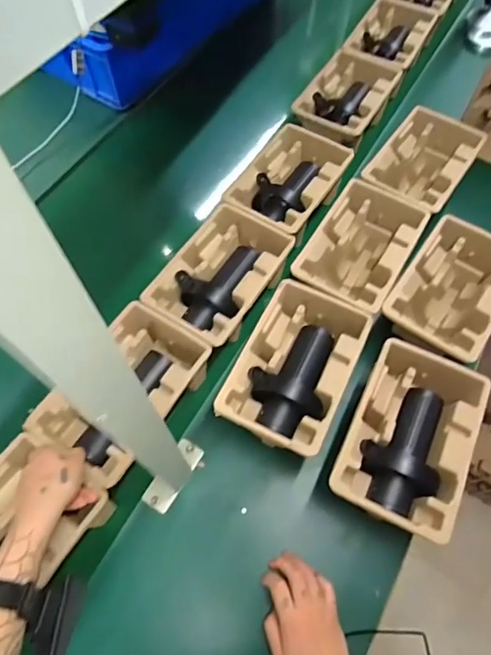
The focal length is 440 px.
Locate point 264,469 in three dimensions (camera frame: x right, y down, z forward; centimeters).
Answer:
(2.8, 20.7, 63.2)

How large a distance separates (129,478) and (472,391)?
48.4 cm

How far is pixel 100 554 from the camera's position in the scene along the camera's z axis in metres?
0.567

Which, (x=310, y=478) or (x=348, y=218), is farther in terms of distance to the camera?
(x=348, y=218)

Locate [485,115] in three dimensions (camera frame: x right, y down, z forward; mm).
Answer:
(454, -402, 829)

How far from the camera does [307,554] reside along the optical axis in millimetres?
590

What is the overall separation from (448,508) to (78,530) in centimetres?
42.8

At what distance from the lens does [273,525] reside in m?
0.608

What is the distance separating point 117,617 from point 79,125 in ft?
2.938

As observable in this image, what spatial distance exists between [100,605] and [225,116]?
0.916m

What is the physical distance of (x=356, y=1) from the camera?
1590mm

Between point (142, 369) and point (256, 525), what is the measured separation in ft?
0.888

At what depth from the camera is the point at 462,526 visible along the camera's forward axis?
4.227ft

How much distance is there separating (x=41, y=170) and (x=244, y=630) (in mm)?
913

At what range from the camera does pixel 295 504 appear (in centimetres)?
61.6

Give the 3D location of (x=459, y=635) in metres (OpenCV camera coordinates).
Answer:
(0.595, 0.856, 1.202)

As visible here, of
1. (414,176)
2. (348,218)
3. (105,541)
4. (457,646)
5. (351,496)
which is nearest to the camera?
(351,496)

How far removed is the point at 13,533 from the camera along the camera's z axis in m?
0.408

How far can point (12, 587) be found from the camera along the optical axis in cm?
37.5

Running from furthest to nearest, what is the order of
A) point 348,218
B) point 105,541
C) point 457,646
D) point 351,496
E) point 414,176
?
1. point 457,646
2. point 414,176
3. point 348,218
4. point 105,541
5. point 351,496

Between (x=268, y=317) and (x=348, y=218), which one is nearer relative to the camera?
(x=268, y=317)

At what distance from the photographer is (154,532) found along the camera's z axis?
1.942 feet

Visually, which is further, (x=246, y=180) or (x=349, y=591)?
(x=246, y=180)
